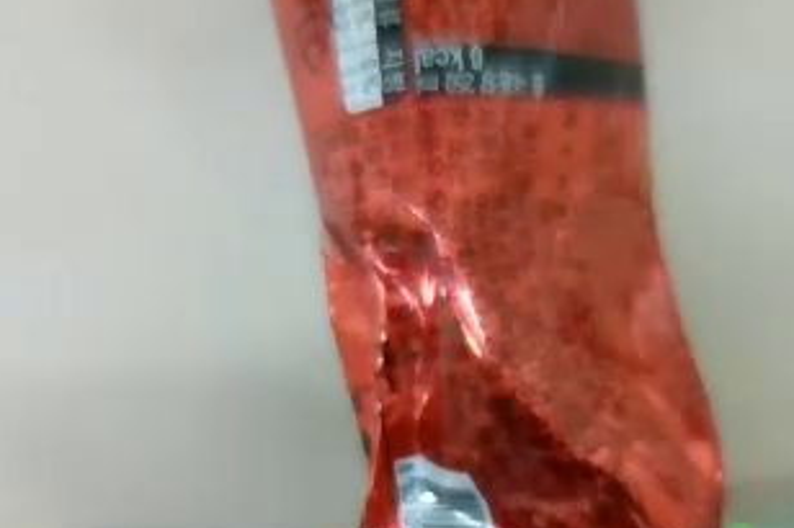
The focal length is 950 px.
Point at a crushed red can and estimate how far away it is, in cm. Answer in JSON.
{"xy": [455, 1], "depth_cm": 10.7}
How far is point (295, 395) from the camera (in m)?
0.276
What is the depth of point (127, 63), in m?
0.254
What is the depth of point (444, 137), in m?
0.109
